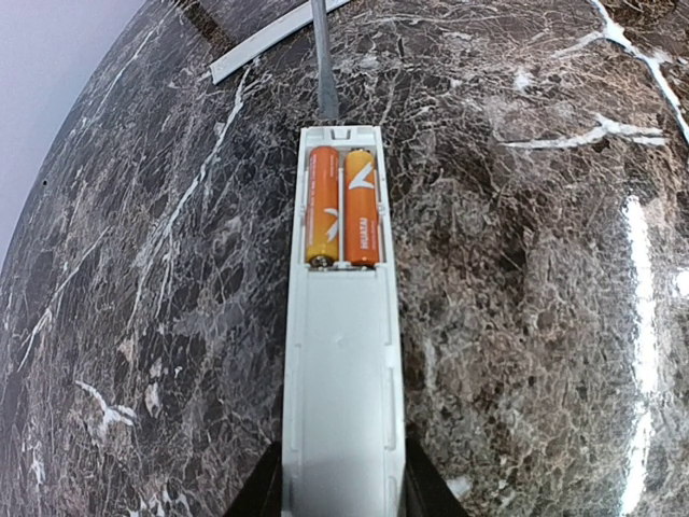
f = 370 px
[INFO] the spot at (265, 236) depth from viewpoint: 6 in.
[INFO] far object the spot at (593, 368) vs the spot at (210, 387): The spot at (210, 387).
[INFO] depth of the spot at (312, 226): 4 in.
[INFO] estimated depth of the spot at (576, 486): 3 in.
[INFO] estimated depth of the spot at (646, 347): 3 in.
